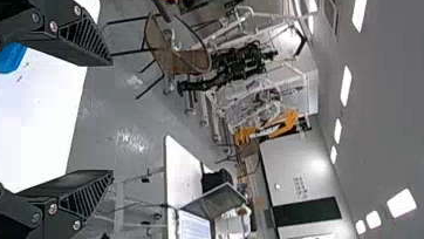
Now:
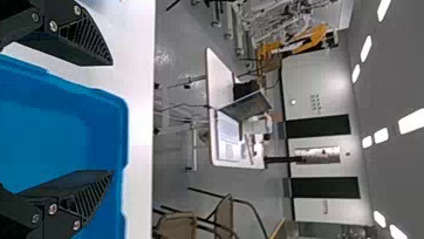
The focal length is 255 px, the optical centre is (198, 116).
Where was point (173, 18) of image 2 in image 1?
[144, 106]
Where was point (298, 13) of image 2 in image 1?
[268, 100]
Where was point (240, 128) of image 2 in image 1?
[212, 227]
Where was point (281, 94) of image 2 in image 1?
[265, 178]
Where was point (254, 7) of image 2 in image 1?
[229, 96]
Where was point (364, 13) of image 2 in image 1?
[329, 99]
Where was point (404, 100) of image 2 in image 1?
[386, 180]
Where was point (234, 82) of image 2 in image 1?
[203, 172]
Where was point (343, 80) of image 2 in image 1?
[323, 161]
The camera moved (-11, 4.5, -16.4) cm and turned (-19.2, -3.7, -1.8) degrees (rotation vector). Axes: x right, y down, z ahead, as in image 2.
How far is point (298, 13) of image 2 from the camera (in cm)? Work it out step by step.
Match in image 1: (268, 100)
Lens distortion: small
Corrected for the turn = (268, 100) rotated by (19.2, 3.7, 1.8) degrees = (295, 10)
Disparity in x = 295 − 298 = -3 px, too small to triangulate
Depth by eye ≈ 388.2 cm
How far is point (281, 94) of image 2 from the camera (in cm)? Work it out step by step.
Match in image 1: (265, 178)
Lens distortion: small
Corrected for the turn = (265, 178) rotated by (19.2, 3.7, 1.8) degrees = (280, 94)
Disparity in x = 280 − 281 = -1 px, too small to triangulate
Depth by eye ≈ 964.5 cm
